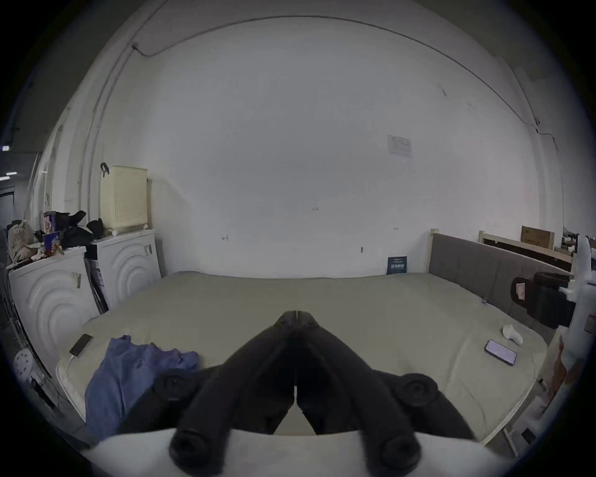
what is distance of the surface at [332, 324] to the camera
Roughly 655 millimetres.
what depth is the surface at [359, 211] at
Roughly 1164 millimetres.
How far back from the lens is the surface at [301, 243]?
Roughly 1198 millimetres.
What distance separates the surface at [200, 205] from the camera?
Roughly 1162 millimetres.
